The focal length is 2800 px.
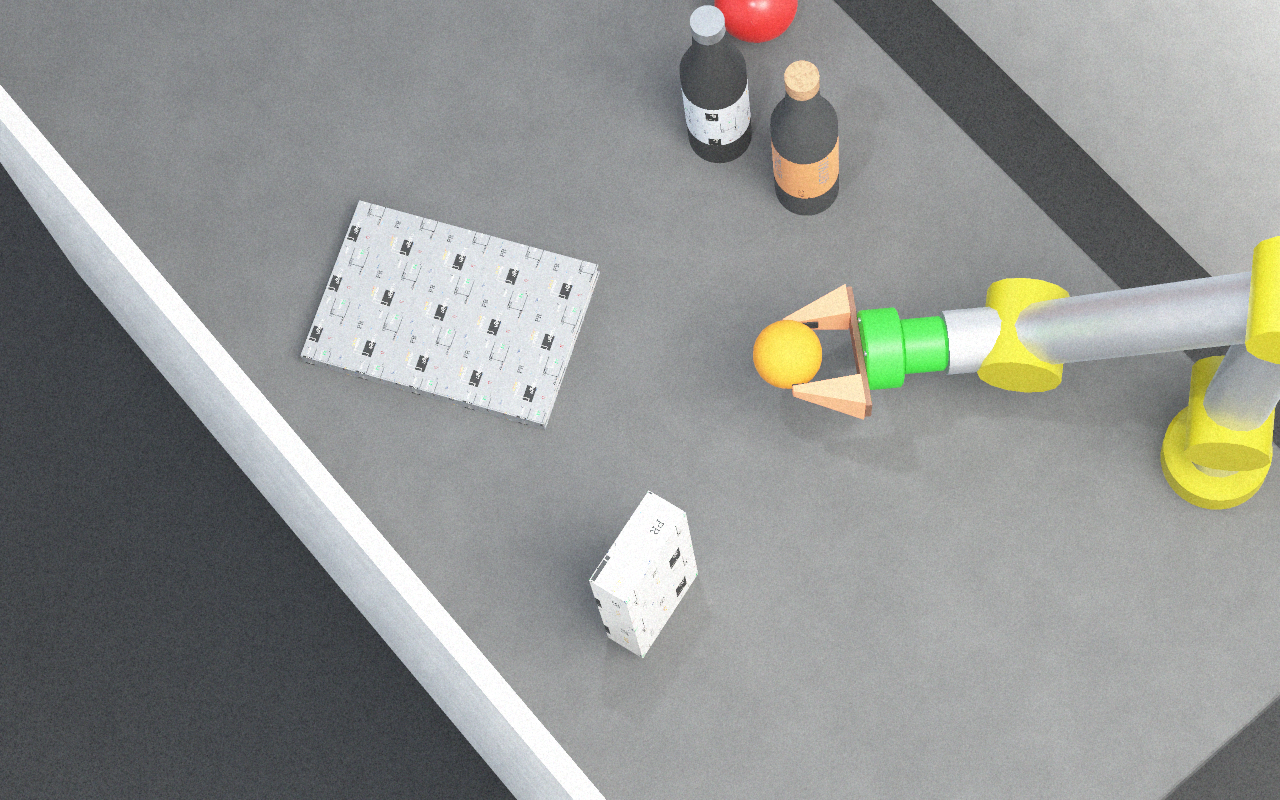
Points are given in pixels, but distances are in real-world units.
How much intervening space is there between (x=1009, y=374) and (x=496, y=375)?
47.1 cm

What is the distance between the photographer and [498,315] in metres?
2.58

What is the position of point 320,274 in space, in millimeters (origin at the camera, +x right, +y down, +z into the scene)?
(-299, -117, 2621)

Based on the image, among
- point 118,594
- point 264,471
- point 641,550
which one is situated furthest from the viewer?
point 118,594

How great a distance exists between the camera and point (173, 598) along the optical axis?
10.953ft

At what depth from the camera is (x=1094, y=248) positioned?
3.40 metres

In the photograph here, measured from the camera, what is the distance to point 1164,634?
8.022ft

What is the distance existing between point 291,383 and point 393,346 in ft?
0.34

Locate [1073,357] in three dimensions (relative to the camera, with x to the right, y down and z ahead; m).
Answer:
(0.363, -0.036, 2.348)

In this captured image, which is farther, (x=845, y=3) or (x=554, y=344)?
(x=845, y=3)

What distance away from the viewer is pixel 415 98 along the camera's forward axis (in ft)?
8.78

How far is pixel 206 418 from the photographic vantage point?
3.23 metres

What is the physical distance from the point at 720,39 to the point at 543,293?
0.30m

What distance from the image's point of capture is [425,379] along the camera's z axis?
2559 mm

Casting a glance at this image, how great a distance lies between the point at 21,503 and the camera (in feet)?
11.13

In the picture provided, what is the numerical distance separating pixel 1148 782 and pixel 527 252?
73.8cm

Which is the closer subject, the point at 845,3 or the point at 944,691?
the point at 944,691

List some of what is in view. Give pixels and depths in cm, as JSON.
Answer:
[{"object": "bottle", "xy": [715, 90], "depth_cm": 249.1}, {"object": "book", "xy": [451, 314], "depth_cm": 257.8}]
